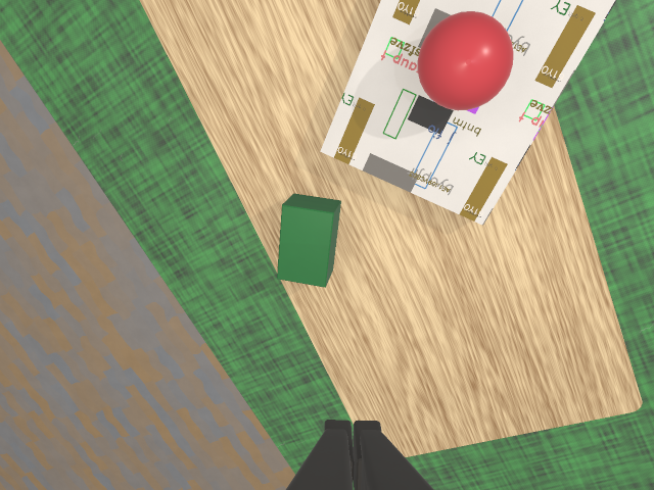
(1) Could you estimate how far the ball near (465, 60) is from the camera?
A. 0.259 m
B. 0.120 m
Solution: A. 0.259 m
(2) Camera-wise, the block near (308, 239) or the spot at (421, 448), which is closer?
A. the spot at (421, 448)
B. the block near (308, 239)
Solution: B. the block near (308, 239)
(3) Which of the spot at (235, 201) and the book near (449, 141) is at the front, depth-wise?
A. the spot at (235, 201)
B. the book near (449, 141)
Solution: B. the book near (449, 141)
(4) Please determine how far apart the book near (449, 141) and the ball near (465, 60) are.
A. 0.078 m
B. 0.321 m
C. 0.200 m
D. 0.125 m
Solution: A. 0.078 m
(5) What's the z-distance of the spot at (587, 120) from the camera?
A. 0.332 m
B. 0.818 m
C. 0.521 m
D. 1.284 m
Solution: A. 0.332 m
(6) Please determine how far apart the spot at (587, 120) and the block near (308, 239) are.
A. 0.221 m
B. 0.105 m
Solution: A. 0.221 m
(7) Given the spot at (247, 180) and the spot at (83, 481), return the one farther from the camera.
A. the spot at (83, 481)
B. the spot at (247, 180)
Solution: A. the spot at (83, 481)
